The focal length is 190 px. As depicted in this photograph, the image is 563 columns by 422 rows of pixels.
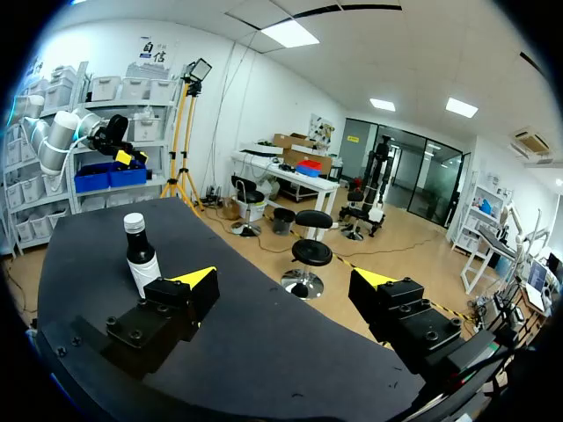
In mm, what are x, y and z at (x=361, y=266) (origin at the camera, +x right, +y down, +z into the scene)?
(871, 674, 1919)

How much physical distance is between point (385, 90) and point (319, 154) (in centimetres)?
198.2

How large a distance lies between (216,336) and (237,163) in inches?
109.75

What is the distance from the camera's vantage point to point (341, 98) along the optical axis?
423.3 centimetres

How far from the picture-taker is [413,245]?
2.62 m

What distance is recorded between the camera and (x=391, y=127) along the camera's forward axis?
457.0 centimetres

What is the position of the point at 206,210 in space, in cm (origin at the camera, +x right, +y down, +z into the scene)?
(-114.5, 4.0, 250.8)

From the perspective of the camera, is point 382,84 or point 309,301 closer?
point 309,301

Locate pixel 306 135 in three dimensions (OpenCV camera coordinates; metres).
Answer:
(0.485, -1.675, 4.077)

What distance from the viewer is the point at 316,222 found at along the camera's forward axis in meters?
1.47

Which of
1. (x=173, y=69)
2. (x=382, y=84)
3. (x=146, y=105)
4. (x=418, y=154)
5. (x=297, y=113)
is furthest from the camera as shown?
(x=418, y=154)

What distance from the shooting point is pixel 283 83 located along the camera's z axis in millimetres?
2962

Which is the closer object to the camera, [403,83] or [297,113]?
[403,83]

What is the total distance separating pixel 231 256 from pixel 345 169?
585.2cm

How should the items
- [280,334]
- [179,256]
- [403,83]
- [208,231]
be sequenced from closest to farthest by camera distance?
[280,334]
[179,256]
[208,231]
[403,83]

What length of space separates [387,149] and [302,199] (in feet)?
6.20

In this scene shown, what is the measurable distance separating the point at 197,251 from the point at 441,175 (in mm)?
5844

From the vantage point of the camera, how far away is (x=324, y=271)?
5.804 ft

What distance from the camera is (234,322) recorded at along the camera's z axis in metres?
0.31

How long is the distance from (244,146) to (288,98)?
1.60 metres

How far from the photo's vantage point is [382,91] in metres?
2.90

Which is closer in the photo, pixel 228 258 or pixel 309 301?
pixel 228 258

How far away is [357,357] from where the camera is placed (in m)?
0.26
